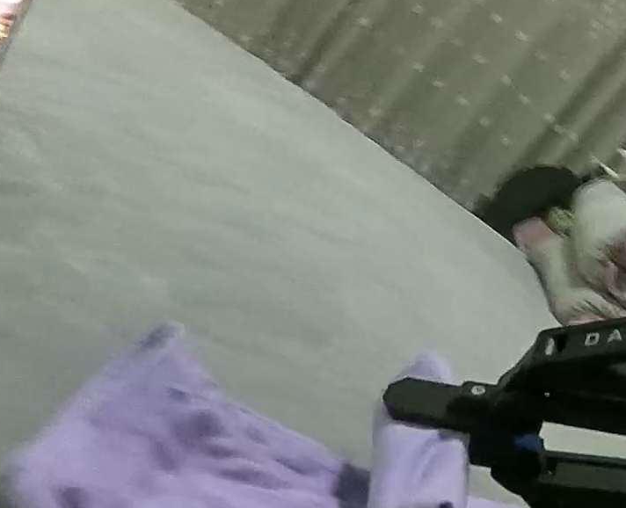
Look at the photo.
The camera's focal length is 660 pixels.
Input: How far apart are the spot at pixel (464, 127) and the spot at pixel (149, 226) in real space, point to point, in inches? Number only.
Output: 94.2
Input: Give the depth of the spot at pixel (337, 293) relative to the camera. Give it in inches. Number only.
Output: 19.9
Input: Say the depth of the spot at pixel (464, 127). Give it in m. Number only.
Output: 2.625
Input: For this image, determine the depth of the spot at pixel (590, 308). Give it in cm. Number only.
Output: 116.4
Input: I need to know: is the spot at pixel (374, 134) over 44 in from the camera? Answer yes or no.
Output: yes
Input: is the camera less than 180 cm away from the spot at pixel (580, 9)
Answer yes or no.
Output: no
